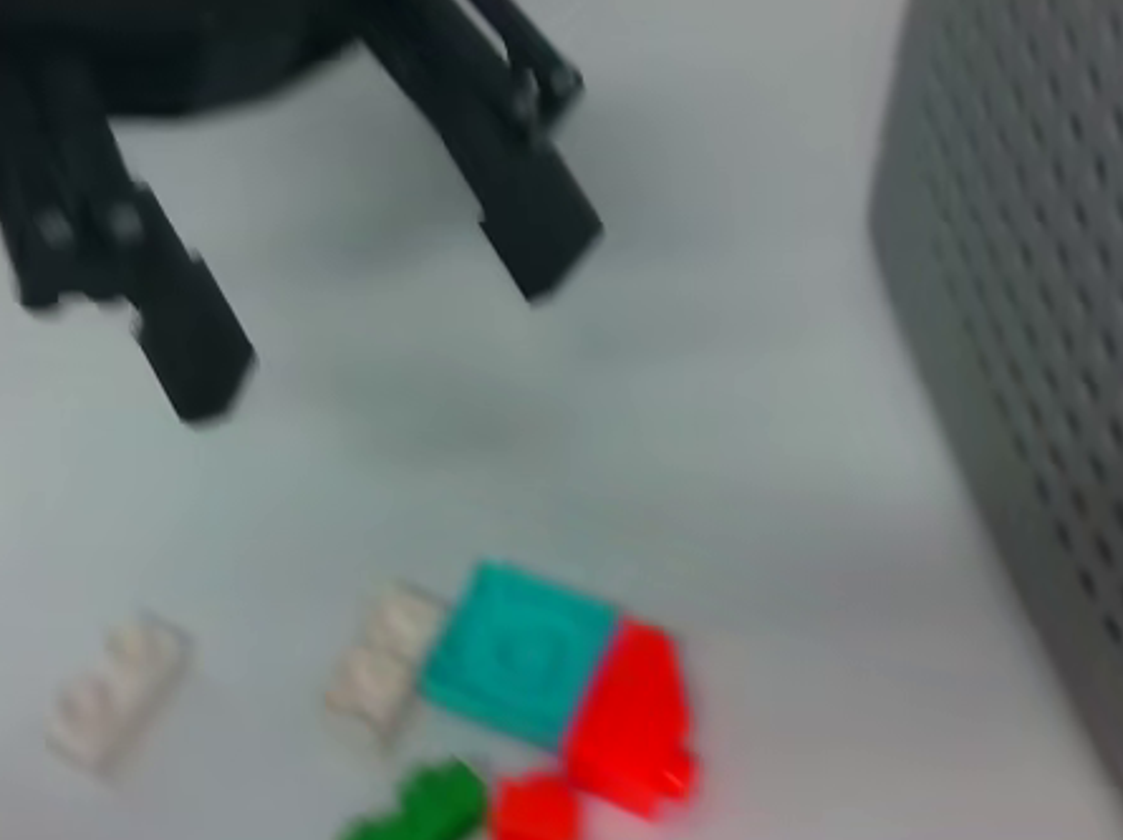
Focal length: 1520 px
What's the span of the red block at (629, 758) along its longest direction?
31mm

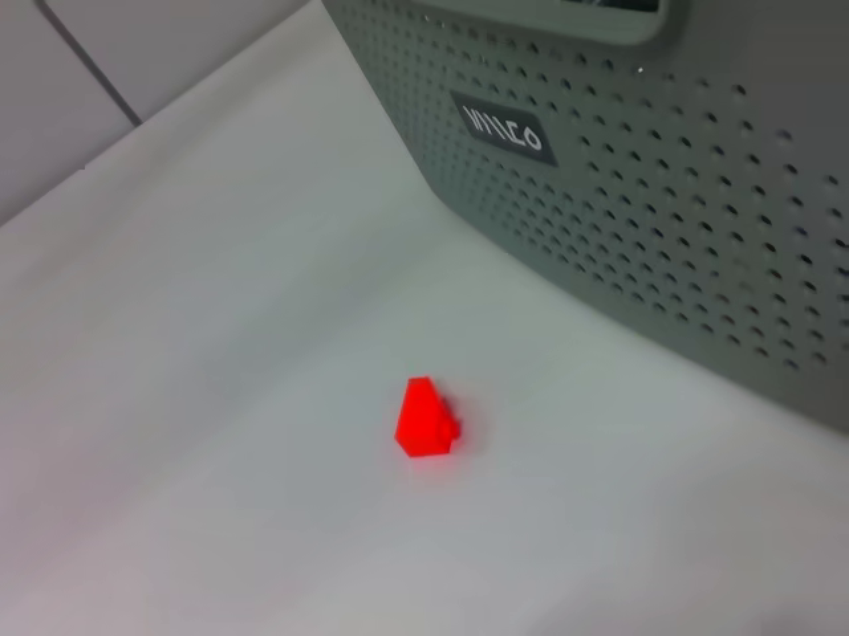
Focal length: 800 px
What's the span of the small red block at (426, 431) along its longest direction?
32mm

